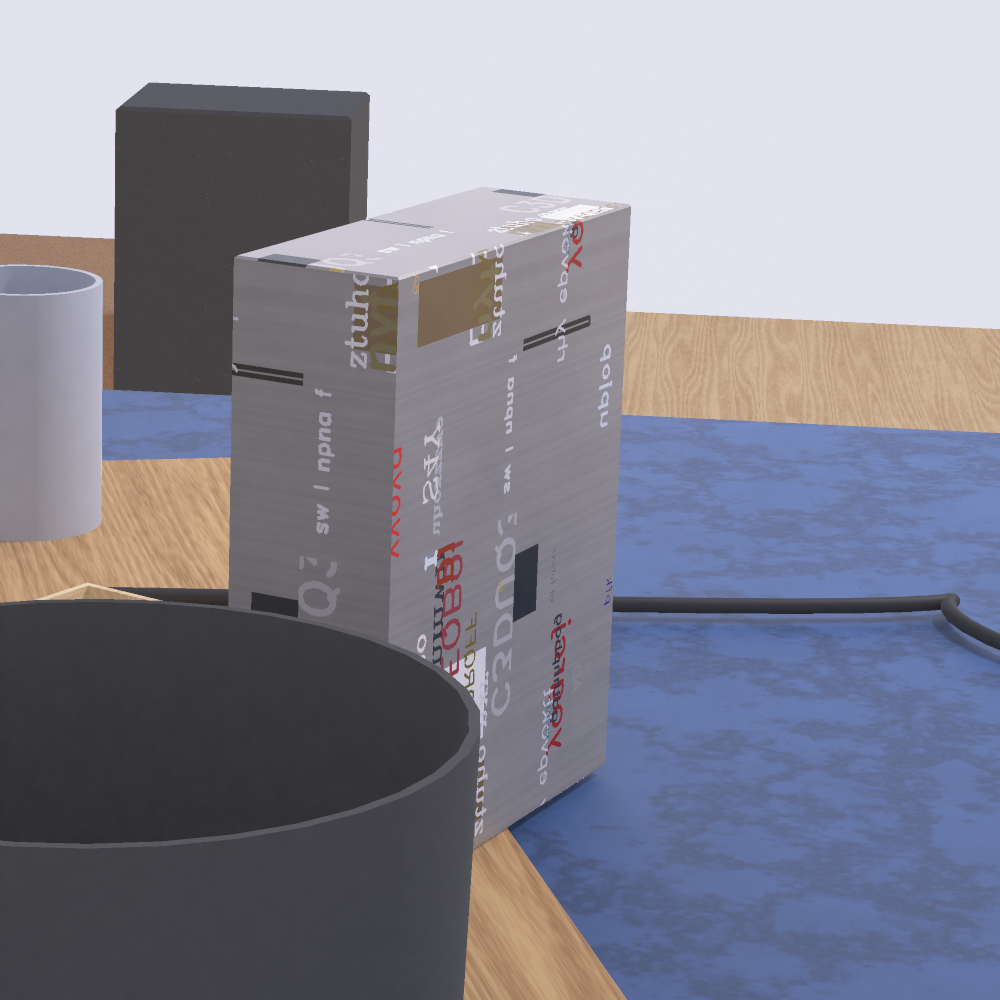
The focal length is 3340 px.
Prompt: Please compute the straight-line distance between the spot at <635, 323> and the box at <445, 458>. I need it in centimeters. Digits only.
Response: 467.4

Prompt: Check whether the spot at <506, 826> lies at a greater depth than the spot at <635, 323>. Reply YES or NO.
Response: NO

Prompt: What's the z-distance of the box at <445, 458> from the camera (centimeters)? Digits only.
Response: 103.4

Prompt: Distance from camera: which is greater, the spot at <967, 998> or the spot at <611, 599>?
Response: spot at <611, 599>

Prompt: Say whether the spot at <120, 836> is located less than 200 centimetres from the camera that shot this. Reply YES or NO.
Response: YES

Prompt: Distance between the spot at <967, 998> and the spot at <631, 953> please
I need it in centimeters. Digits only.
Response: 10.3

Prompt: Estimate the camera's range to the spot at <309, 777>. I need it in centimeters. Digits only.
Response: 95.0

